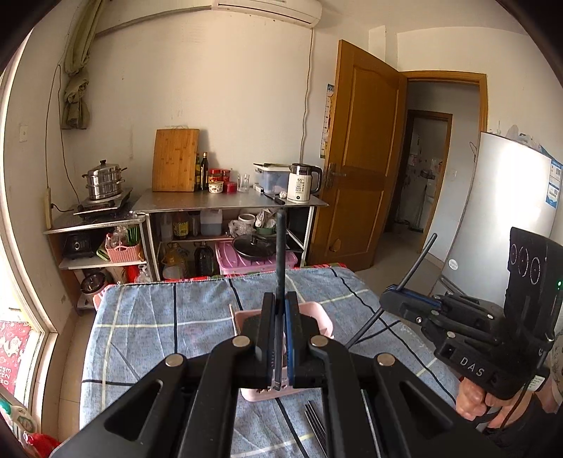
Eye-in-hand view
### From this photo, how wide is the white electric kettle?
roughly 0.2 m

